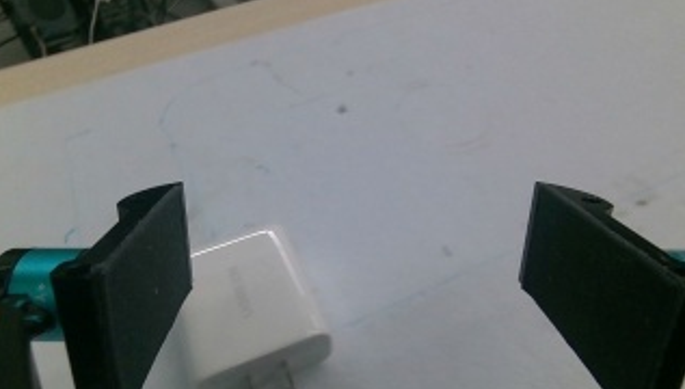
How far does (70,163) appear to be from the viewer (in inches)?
9.32

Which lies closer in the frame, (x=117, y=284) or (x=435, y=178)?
(x=117, y=284)

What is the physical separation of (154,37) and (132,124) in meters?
0.09

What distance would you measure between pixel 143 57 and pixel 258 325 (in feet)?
0.74

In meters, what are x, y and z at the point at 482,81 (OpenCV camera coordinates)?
(0.080, -0.065, 0.276)

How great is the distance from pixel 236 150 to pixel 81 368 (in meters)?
0.18

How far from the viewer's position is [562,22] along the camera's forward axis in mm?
314

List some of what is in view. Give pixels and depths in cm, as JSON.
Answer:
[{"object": "small white plug adapter", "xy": [251, 310], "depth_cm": 15.5}]

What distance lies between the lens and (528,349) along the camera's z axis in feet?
0.58

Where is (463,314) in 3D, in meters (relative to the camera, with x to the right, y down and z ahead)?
(0.047, 0.047, 0.184)

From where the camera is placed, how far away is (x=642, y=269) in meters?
0.08

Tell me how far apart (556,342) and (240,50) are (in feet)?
0.78

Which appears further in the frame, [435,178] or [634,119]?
[634,119]

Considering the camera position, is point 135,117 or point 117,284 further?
point 135,117

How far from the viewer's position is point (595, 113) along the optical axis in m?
0.26

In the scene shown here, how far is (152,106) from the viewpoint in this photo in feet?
0.87

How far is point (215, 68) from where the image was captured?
11.27 inches

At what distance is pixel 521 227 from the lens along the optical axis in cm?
21.0
